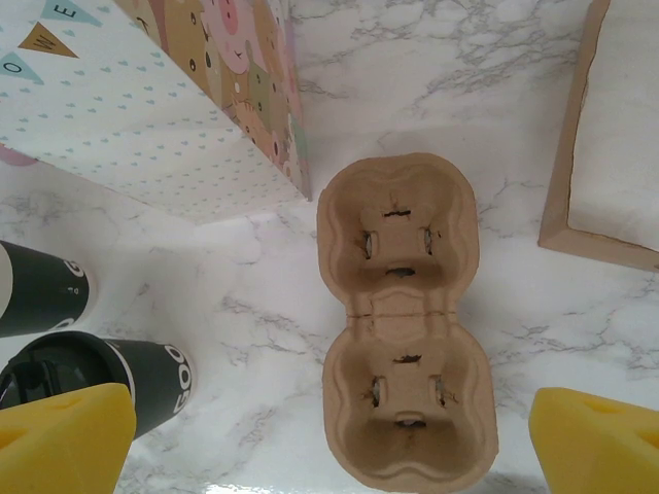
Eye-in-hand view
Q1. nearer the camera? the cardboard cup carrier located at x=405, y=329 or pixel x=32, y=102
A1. Pixel x=32, y=102

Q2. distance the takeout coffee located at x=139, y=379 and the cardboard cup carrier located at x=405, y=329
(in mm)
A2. 176 millimeters

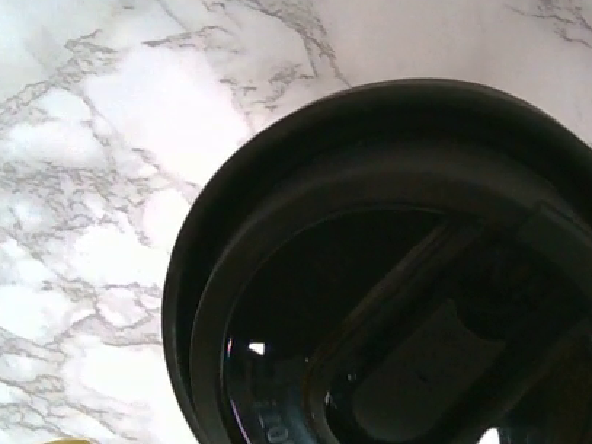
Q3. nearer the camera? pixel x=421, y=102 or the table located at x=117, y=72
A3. Pixel x=421, y=102

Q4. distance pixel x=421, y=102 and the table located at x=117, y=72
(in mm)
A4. 137 millimeters

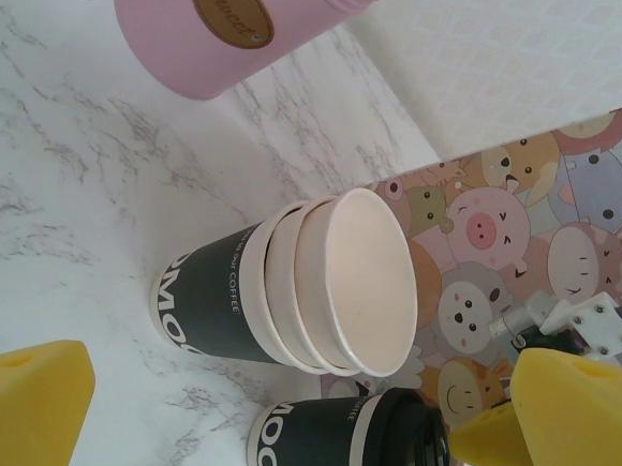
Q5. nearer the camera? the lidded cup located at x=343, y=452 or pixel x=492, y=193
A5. The lidded cup located at x=343, y=452

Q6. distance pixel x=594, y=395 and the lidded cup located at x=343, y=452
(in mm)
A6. 195 millimeters

